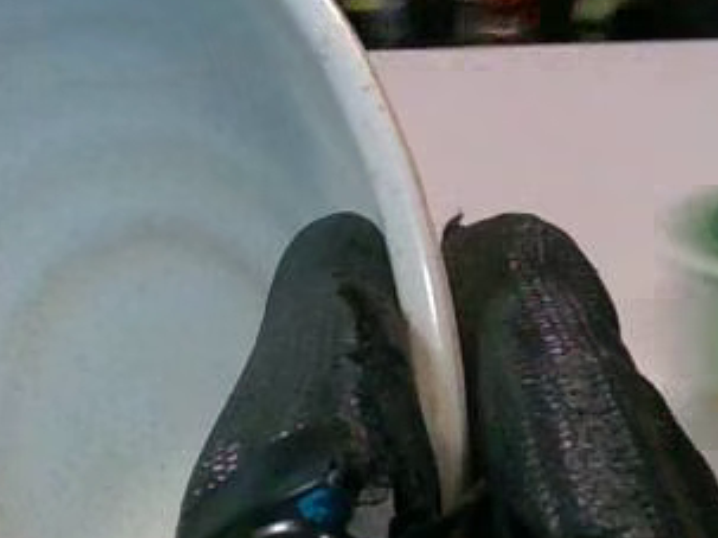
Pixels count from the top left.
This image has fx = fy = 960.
In this photo, of the point at (394,323) and the point at (24,27), the more distant one is the point at (24,27).
The estimated depth of the point at (98,321) from the camera is 15.1cm.
The point at (55,465) has a depth from the camera of 15.3cm.
The point at (24,27) and the point at (98,321) are 4.6cm apart.
In camera coordinates, the point at (27,451) has a depth of 15.6cm.
